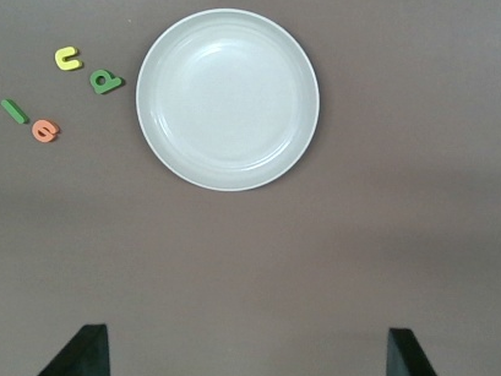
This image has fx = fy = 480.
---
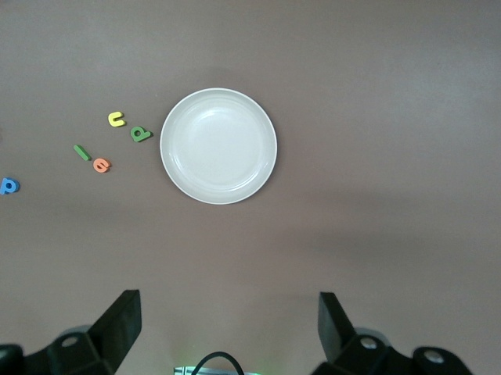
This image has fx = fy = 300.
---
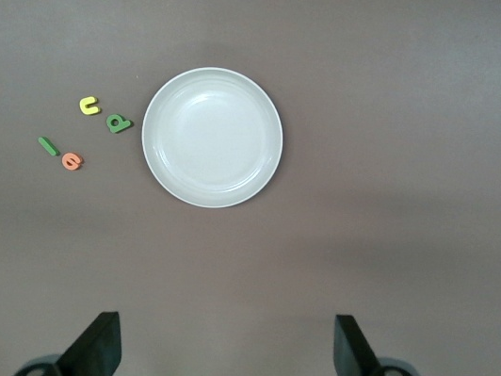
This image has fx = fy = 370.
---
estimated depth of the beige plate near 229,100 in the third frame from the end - 0.533 m
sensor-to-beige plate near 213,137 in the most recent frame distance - 0.535 m
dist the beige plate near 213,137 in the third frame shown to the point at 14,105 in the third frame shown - 0.293 m
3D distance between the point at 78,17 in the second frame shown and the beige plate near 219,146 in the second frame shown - 0.307 m
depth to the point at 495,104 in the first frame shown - 0.517 m
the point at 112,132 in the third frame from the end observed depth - 0.557 m
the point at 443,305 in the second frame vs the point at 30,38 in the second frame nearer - the point at 30,38 in the second frame
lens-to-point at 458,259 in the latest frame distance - 0.578 m
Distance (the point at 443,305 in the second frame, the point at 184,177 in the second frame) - 0.576 m
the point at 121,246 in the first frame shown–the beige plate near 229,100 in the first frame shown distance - 0.226 m
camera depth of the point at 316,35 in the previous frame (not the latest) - 0.496 m
